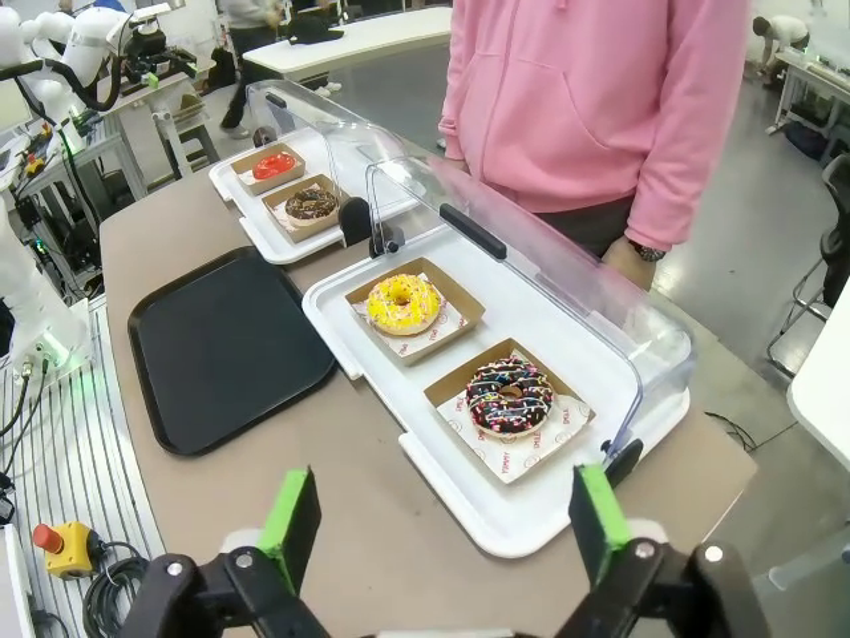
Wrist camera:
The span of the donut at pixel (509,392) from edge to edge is 8.6 centimetres.
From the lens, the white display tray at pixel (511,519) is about 41.8 centimetres away.
